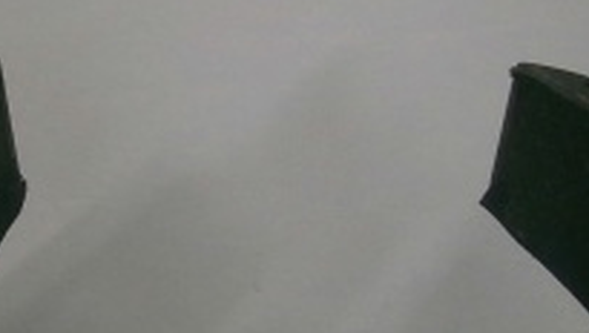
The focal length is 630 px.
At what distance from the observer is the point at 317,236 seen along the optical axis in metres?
0.141

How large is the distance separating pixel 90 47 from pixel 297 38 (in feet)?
0.169

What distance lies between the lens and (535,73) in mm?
97

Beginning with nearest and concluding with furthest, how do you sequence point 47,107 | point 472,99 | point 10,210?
point 10,210 → point 47,107 → point 472,99

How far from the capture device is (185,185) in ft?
0.451

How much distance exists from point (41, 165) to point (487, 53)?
0.118m

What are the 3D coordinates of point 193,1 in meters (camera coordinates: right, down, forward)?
(-0.026, -0.042, 0.156)

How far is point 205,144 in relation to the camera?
14.2cm

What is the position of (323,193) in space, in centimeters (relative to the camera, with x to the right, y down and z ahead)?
(0.6, 0.6, 14.5)

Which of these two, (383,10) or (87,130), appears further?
(383,10)

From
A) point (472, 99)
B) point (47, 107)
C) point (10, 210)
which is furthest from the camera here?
point (472, 99)

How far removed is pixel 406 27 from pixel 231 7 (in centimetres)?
4.7

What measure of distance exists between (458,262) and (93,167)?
0.085 meters

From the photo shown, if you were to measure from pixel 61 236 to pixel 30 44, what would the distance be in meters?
0.047

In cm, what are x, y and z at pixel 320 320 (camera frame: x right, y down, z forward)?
(0.5, 3.3, 13.4)

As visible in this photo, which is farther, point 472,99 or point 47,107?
point 472,99

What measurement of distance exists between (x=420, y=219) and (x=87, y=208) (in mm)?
76

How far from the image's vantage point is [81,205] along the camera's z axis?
130 mm

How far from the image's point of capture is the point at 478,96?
0.549 ft

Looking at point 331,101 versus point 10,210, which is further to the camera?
point 331,101

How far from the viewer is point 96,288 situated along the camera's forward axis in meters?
0.124

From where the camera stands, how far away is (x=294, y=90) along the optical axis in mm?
154

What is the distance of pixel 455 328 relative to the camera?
0.466 ft
